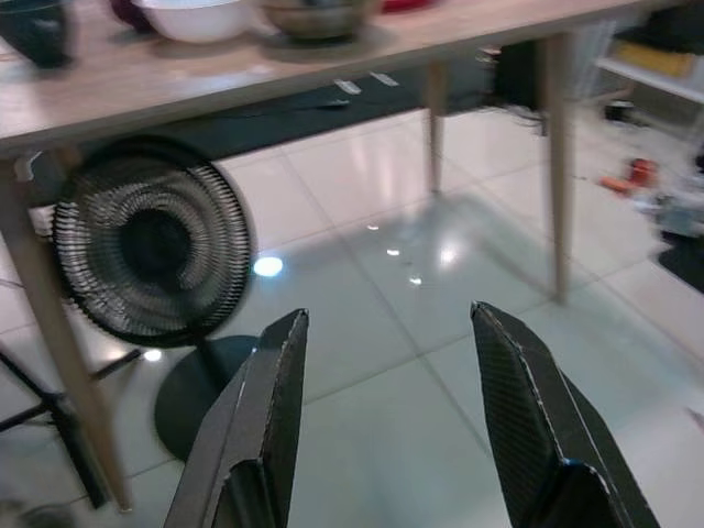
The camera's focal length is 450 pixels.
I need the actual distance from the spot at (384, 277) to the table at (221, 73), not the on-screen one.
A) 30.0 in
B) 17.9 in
A) 30.0 in
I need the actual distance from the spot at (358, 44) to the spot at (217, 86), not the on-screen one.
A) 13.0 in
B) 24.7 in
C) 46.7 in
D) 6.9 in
D) 6.9 in
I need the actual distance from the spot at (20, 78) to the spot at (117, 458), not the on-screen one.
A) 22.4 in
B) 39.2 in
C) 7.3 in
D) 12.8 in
A) 22.4 in
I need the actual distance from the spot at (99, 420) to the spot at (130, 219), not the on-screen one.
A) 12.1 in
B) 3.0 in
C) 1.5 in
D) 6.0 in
A) 12.1 in
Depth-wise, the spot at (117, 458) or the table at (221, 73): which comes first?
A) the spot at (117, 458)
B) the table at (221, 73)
B) the table at (221, 73)
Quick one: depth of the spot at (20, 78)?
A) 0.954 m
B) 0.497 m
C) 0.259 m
B) 0.497 m
